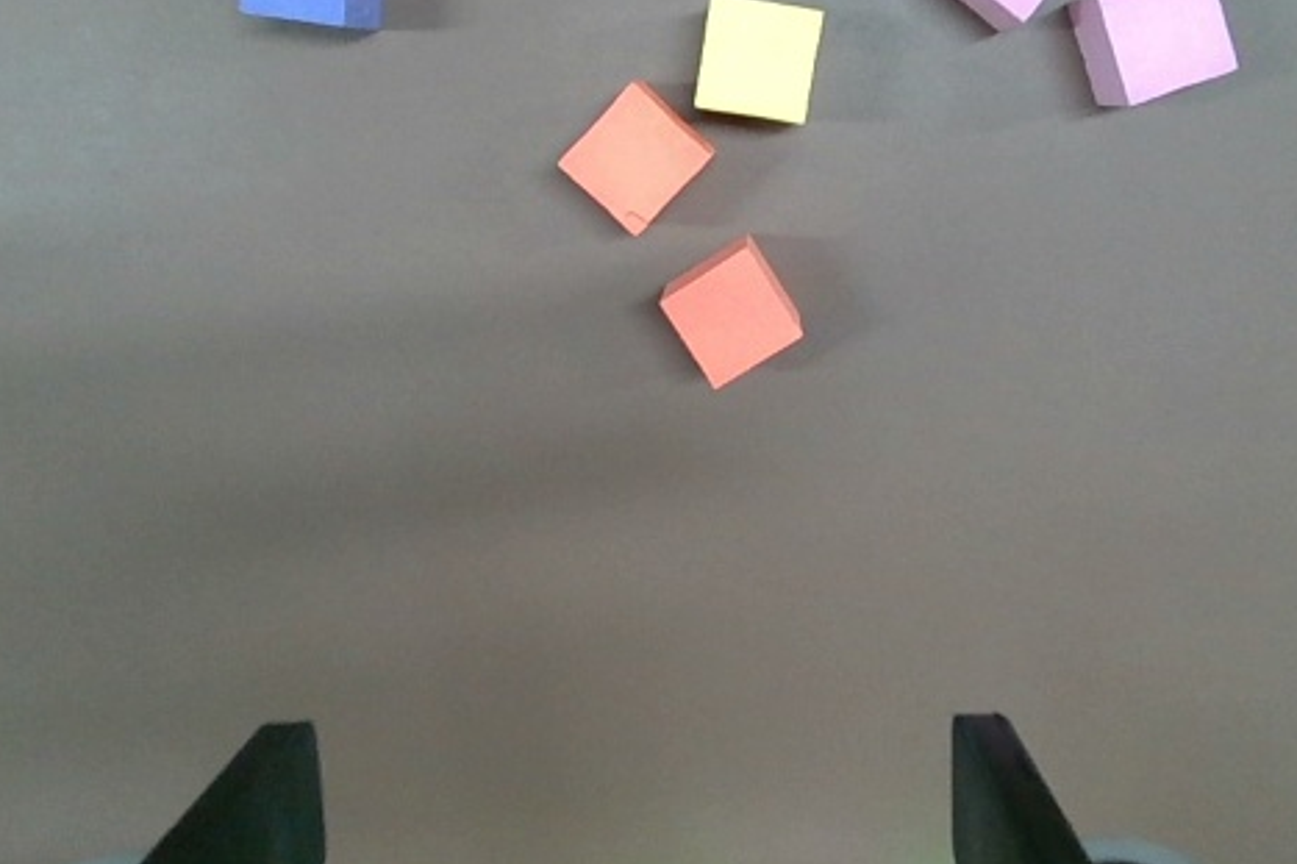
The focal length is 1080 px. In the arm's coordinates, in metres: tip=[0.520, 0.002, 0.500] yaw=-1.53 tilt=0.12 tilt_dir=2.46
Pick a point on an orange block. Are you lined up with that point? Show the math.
Orange block: at (731, 309)
Going straight down, the gripper lands at: (745, 287)
Gap right in the image: about -0.008 m
Gap up in the image: about -0.013 m
Image right, in the arm's axes = (cos(yaw), sin(yaw)) = (cos(-1.53), sin(-1.53)) = (0.041, -0.999)
Image up, in the arm's axes = (-sin(yaw), cos(yaw)) = (0.999, 0.041)
Move = gap right * image right + gap up * image up = -0.008 * (0.041, -0.999) + (-0.013) * (0.999, 0.041) = (-0.013, 0.007) m
Target = tip + move = (0.520, 0.002) + (-0.013, 0.007) = (0.507, 0.009) m
Distance to move = sqrt((-0.013)^2 + 0.007^2) = 0.015 m
Lined up (within 0.02 m)? 0.015 < 0.02, so yes
